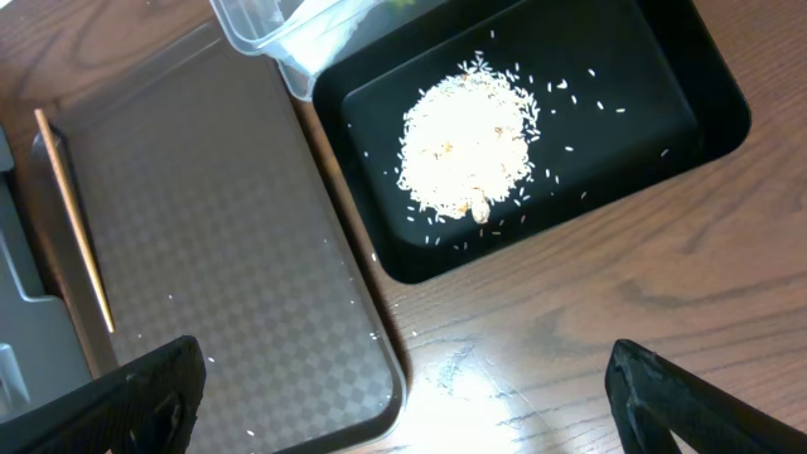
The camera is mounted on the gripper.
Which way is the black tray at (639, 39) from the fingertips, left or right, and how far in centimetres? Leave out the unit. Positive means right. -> 18.2
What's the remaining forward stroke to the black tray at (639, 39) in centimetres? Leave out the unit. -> 27.1
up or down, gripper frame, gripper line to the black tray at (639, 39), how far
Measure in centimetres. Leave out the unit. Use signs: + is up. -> 7.2
